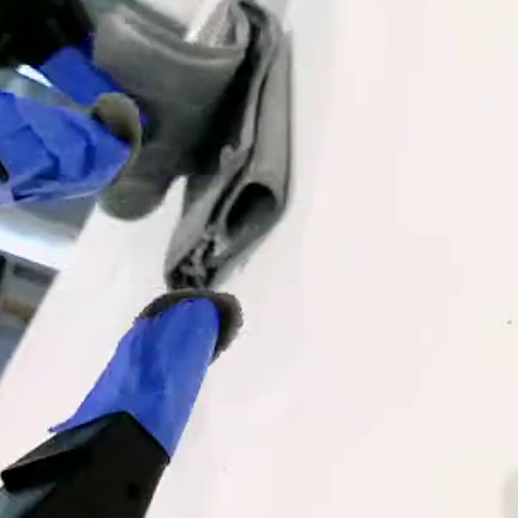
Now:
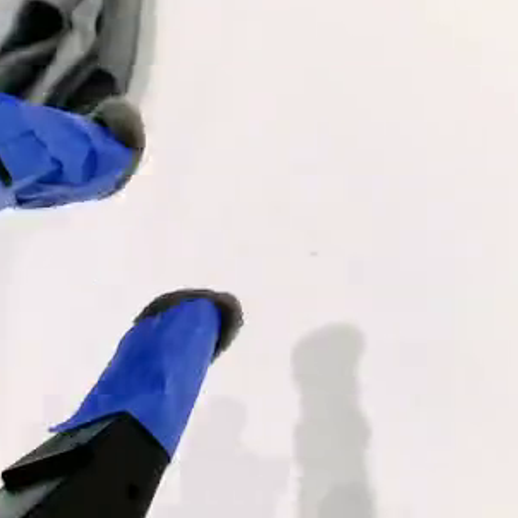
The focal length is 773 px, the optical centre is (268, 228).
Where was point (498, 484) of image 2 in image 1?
out of view
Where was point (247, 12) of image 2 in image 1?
[414, 124]
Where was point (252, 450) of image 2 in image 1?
out of view
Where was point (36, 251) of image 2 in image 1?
[228, 366]
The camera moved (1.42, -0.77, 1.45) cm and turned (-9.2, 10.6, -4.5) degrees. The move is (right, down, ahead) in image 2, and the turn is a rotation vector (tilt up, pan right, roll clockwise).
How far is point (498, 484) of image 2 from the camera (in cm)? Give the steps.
Match in image 1: out of view, so can't triangulate
Estimated depth ≈ 13.2 cm
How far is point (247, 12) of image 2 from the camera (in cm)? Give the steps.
Match in image 1: (414, 124)
Lens distortion: small
Corrected for the turn = (414, 124) rotated by (9.2, -10.6, 4.5) degrees = (284, 3)
Shift in x = 284 - 247 = 37 px
Pixels from centre = 284 - 268 = 16 px
Depth = (focal length × move right - pixels from centre × move ahead) / shift = (773 × 1.42 - 16 × 1.45) / 37 = (1097.66 - 23.2) / 37 = 1074.46 / 37 = 29.0 cm
